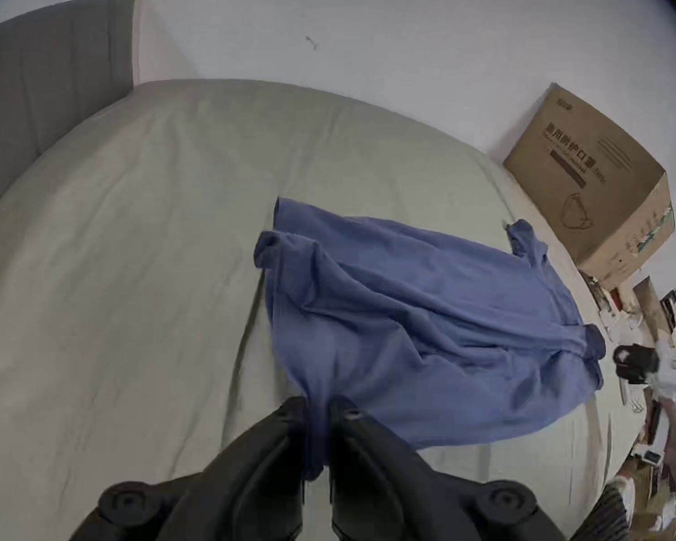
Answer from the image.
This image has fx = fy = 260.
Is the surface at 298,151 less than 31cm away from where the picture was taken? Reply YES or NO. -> NO
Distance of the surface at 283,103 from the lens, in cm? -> 55.3cm
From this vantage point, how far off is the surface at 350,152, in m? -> 0.446m
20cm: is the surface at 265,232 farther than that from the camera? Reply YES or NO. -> YES
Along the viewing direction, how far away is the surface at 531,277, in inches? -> 15.0in
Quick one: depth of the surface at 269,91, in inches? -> 23.9in
